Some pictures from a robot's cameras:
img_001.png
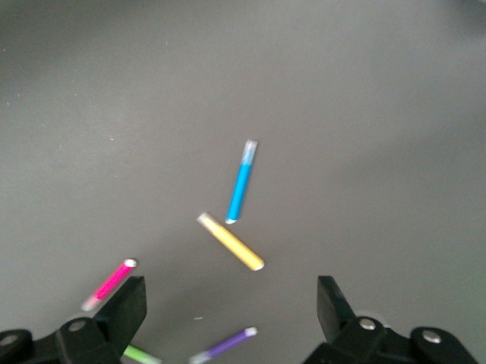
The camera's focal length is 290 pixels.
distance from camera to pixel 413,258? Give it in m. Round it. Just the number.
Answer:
0.48
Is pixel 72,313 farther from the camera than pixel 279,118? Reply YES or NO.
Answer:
YES
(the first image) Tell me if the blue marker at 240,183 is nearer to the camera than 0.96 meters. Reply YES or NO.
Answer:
YES
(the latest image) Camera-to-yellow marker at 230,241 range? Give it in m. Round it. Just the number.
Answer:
0.47
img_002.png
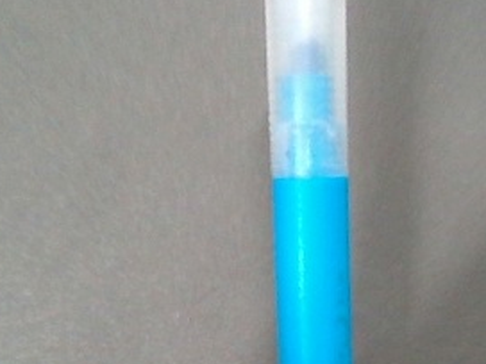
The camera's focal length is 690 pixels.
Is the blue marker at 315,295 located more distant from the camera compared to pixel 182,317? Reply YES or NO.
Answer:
NO
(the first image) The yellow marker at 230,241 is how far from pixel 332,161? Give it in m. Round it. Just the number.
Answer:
0.20
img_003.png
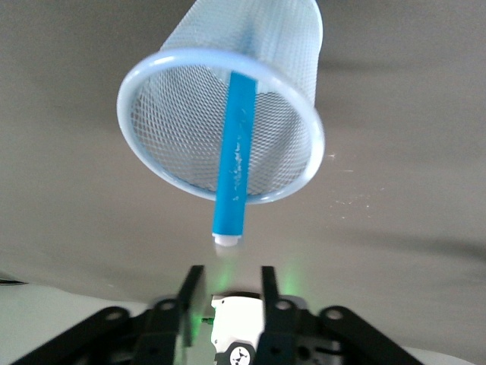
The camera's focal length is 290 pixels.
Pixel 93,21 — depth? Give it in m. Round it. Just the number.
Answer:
0.20
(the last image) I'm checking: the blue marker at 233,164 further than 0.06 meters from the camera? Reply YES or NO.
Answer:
YES
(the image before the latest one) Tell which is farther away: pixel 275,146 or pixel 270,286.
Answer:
pixel 270,286
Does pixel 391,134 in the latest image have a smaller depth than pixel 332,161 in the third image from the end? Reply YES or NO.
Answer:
YES
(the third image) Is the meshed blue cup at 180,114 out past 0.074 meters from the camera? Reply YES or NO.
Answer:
YES
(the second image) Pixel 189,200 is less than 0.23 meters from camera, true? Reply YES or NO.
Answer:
YES
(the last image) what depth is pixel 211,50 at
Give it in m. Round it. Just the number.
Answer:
0.09
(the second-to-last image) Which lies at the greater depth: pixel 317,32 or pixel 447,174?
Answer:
pixel 447,174
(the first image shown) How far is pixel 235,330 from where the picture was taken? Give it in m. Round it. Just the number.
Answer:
0.53
